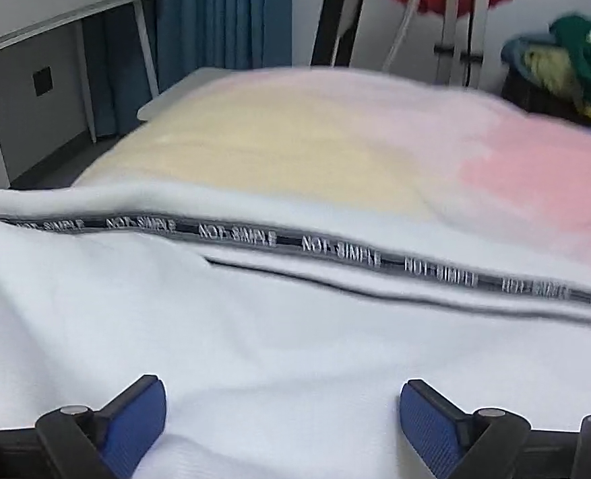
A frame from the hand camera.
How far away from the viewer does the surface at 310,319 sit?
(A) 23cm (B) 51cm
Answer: A
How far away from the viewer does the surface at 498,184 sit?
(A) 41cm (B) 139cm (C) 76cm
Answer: A
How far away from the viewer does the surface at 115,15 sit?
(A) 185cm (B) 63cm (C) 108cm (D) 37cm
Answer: A
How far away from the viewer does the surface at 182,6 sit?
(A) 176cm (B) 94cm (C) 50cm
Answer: A
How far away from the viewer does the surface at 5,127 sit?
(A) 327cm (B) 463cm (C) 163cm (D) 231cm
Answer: C
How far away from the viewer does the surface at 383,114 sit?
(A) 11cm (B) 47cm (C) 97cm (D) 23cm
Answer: B
